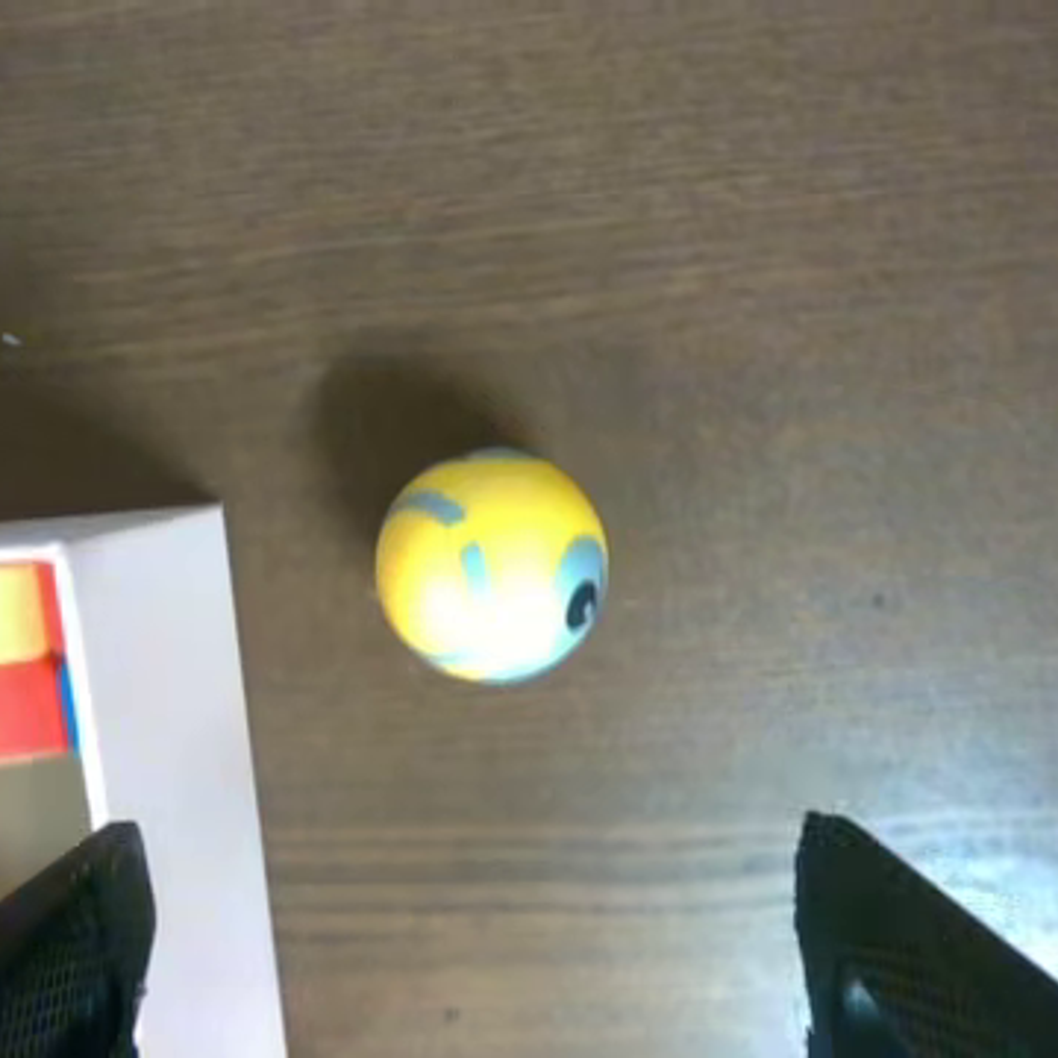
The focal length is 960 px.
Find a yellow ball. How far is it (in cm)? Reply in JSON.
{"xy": [492, 542], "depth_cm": 21.9}
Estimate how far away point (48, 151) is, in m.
0.274
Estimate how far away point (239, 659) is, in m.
0.283
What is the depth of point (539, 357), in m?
0.269
